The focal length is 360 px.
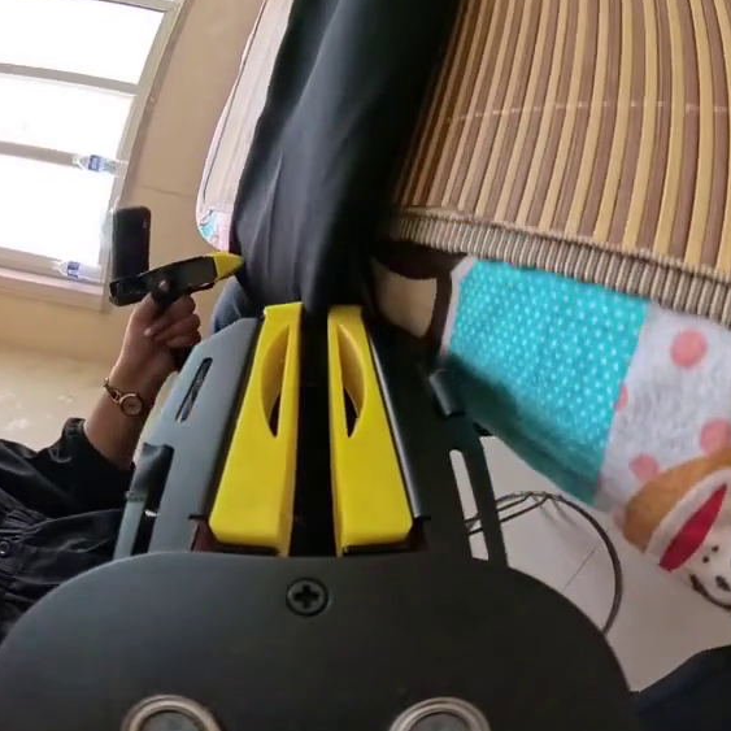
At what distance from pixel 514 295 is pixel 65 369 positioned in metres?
1.664

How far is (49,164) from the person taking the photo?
3.177 ft

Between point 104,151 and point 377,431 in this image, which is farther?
point 104,151

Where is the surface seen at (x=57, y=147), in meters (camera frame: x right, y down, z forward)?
(-1.257, -0.879, 0.958)

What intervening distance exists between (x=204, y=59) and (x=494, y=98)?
4.925ft

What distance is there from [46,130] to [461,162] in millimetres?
1791

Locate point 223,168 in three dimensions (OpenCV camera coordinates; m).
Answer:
(-0.262, -0.373, 0.585)

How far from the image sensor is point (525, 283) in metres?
0.091

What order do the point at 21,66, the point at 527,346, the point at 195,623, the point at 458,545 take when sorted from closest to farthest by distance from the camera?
1. the point at 195,623
2. the point at 458,545
3. the point at 527,346
4. the point at 21,66

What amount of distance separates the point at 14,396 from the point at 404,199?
1474 mm

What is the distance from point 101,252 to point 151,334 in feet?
4.399

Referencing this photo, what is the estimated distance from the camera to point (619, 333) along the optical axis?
70mm

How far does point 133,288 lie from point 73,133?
56.94 inches

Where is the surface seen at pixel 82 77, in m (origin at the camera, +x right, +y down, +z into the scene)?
(-1.142, -1.176, 0.875)

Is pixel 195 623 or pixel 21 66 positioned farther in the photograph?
pixel 21 66

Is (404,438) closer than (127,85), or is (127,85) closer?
(404,438)

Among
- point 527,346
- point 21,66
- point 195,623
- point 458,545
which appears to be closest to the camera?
point 195,623

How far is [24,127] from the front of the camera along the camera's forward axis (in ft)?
2.768

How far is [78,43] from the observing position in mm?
797

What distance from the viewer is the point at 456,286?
0.374ft

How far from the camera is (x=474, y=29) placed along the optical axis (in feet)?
0.333

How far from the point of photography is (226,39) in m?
0.949

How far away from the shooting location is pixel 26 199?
38.49 inches
